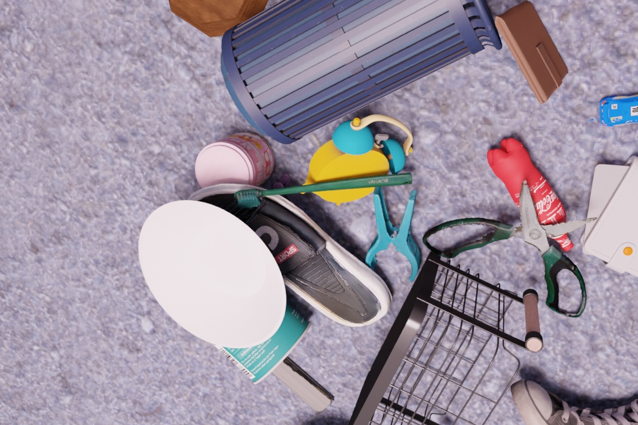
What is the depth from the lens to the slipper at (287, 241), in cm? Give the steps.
Edge pixels: (218, 185), (379, 320)
Real span across the view ≈ 23.6 cm
Apparent span = √((379 - 218)² + (320 - 185)²) = 210 px
Focal length ≈ 590 px
Depth = focal length × real span / apparent span = 590 × 23.6 / 210 = 66.3 cm
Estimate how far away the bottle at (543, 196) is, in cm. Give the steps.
Edge pixels: (499, 145), (570, 250)
Real span across the view ≈ 13.8 cm
Apparent span = √((570 - 499)² + (250 - 145)²) = 127 px
Depth = focal length × real span / apparent span = 590 × 13.8 / 127 = 64.1 cm
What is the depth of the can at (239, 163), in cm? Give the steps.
Edge pixels: (195, 161), (275, 158)
Real span across the view ≈ 9.0 cm
Apparent span = √((275 - 195)² + (161 - 158)²) = 80 px
Depth = focal length × real span / apparent span = 590 × 9.0 / 80 = 66.4 cm
